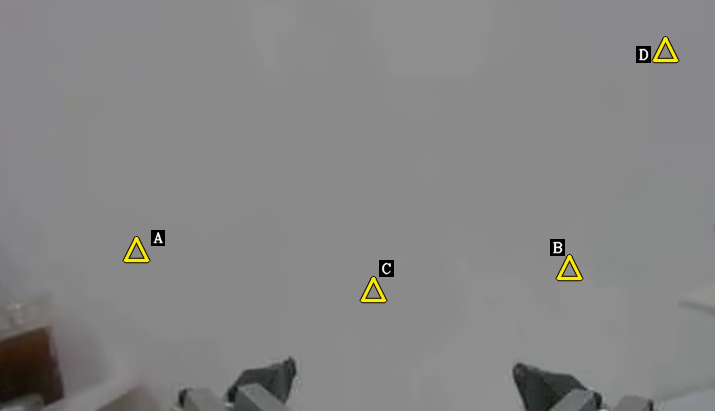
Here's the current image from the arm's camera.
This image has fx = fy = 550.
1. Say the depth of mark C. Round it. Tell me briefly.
Roughly 0.65 meters from the viewpoint.
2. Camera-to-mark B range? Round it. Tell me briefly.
Looks like 0.62 meters.
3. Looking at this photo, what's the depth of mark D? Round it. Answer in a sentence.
I'd say 0.60 meters.
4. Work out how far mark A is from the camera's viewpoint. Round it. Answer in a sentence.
I'd say 0.69 meters.
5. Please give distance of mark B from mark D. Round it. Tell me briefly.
Close to 0.26 meters.
